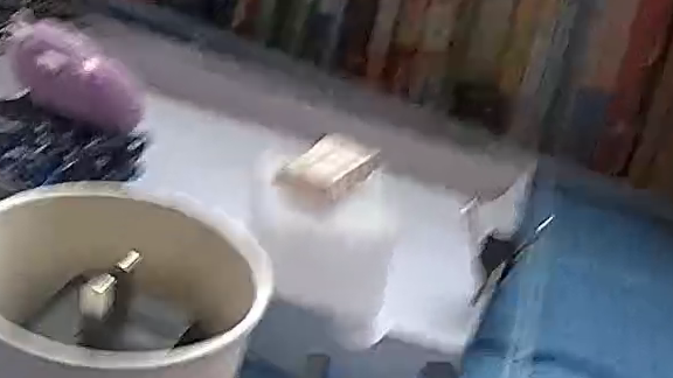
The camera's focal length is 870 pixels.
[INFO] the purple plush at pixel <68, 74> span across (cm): 4
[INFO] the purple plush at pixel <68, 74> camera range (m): 0.38
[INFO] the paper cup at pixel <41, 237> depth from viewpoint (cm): 22
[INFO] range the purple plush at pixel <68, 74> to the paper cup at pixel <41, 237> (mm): 183
